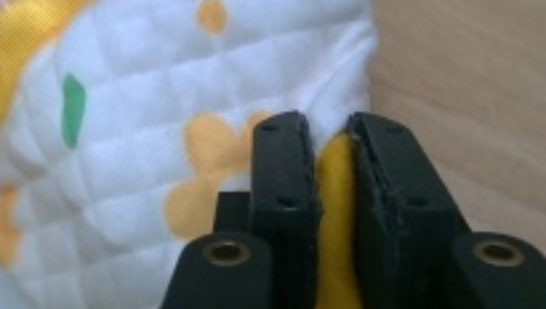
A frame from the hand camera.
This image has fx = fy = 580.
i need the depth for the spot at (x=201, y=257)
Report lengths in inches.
2.6 in or so.
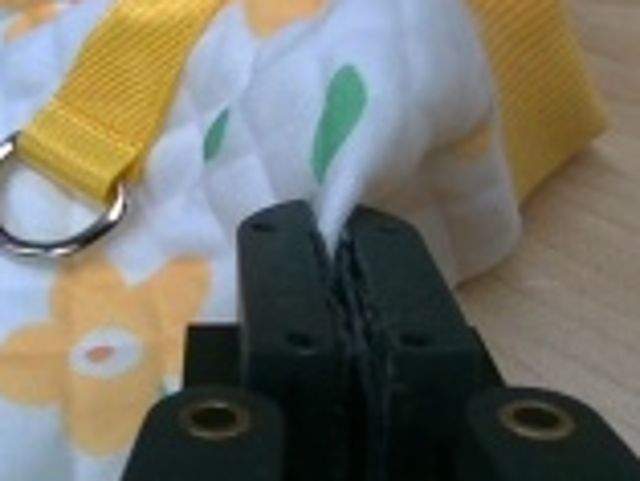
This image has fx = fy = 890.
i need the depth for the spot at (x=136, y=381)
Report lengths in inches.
3.7 in or so.
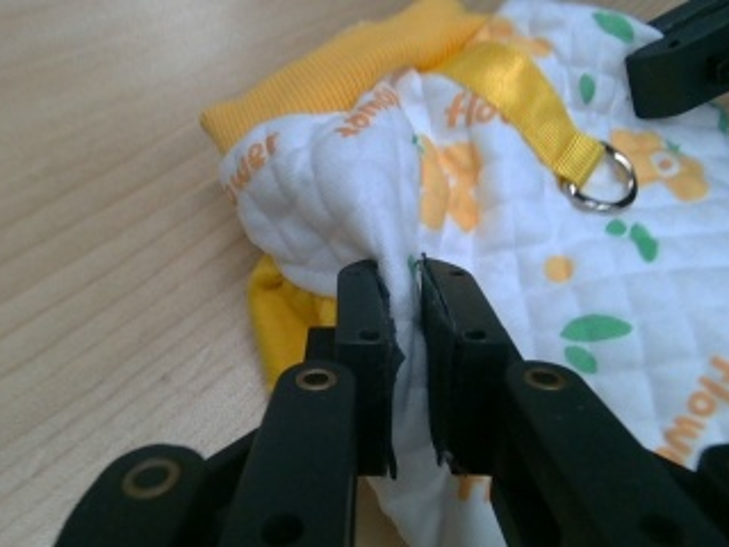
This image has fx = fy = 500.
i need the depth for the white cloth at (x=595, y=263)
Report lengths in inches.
4.0 in or so.
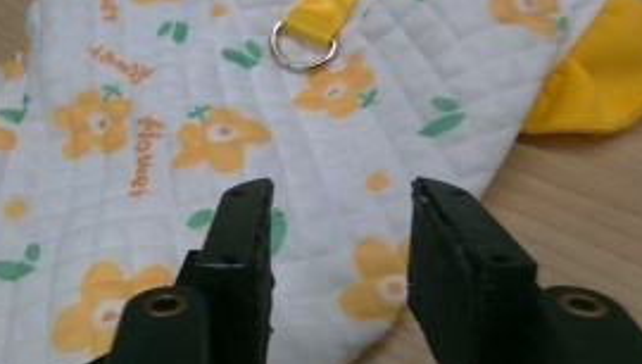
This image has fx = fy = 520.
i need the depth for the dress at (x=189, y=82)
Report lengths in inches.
6.9 in or so.
